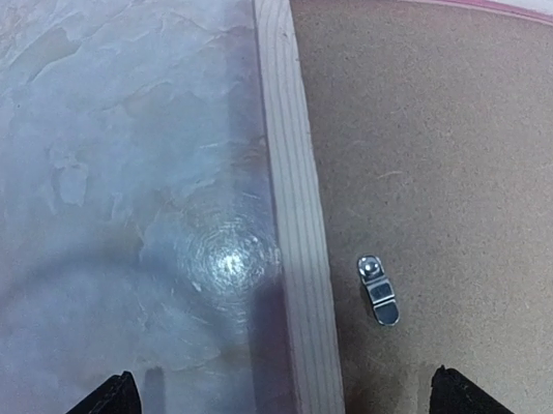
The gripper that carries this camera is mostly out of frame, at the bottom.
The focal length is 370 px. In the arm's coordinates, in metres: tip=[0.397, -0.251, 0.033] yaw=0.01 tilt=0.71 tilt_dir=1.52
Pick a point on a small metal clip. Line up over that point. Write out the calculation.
Small metal clip: at (371, 269)
Going straight down, the gripper lands at: (279, 381)
Offset right in the picture ≈ 0.030 m
Offset up in the picture ≈ 0.037 m
Picture right, in the arm's axes = (cos(yaw), sin(yaw)) = (cos(0.01), sin(0.01)) = (1.000, 0.010)
Picture up, in the arm's axes = (-sin(yaw), cos(yaw)) = (-0.010, 1.000)
Move = offset right × picture right + offset up × picture up = 0.030 × (1.000, 0.010) + 0.037 × (-0.010, 1.000) = (0.030, 0.037) m
Goal = tip + move = (0.397, -0.251) + (0.030, 0.037) = (0.427, -0.214) m
Distance to move = √(0.030² + 0.037²) = 0.048 m
Lined up already (within 0.02 m)? 0.048 ≥ 0.02, so no
